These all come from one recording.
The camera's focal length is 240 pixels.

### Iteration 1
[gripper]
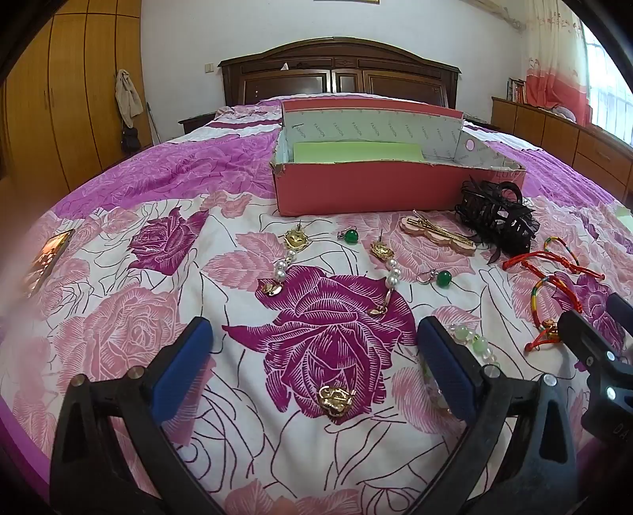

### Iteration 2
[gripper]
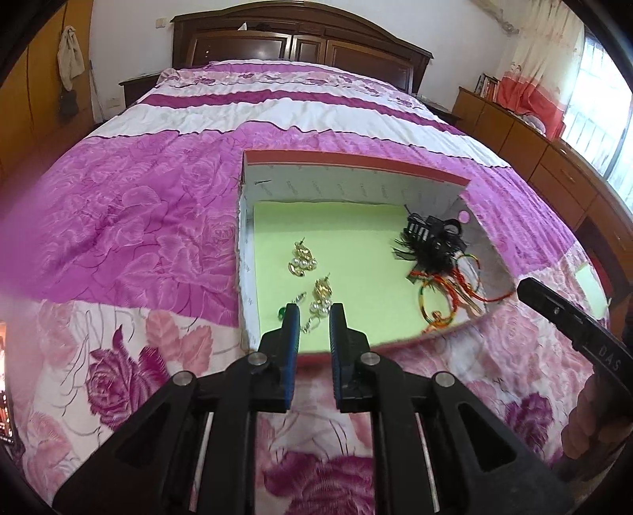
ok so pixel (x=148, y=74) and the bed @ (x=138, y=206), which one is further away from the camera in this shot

My answer is pixel (x=148, y=74).

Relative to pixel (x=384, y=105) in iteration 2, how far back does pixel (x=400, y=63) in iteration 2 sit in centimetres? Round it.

The gap is 54 centimetres.

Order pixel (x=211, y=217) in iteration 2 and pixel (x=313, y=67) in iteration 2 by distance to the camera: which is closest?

Pixel (x=211, y=217) in iteration 2, by the look of it.

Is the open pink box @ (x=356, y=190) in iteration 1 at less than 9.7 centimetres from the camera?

no

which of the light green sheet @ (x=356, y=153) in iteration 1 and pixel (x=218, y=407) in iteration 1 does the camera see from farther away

The light green sheet @ (x=356, y=153) in iteration 1 is deeper.

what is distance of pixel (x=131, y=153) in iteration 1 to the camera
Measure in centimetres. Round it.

I'd say 156 centimetres.

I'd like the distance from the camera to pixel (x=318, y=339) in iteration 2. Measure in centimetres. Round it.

About 18 centimetres.

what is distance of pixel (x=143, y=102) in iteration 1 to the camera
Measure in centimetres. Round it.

Around 155 centimetres.

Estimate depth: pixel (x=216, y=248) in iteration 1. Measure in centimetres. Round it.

About 17 centimetres from the camera.

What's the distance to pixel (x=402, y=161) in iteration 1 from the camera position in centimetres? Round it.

17 centimetres.

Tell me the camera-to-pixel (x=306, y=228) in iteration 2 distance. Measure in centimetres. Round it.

About 26 centimetres from the camera.

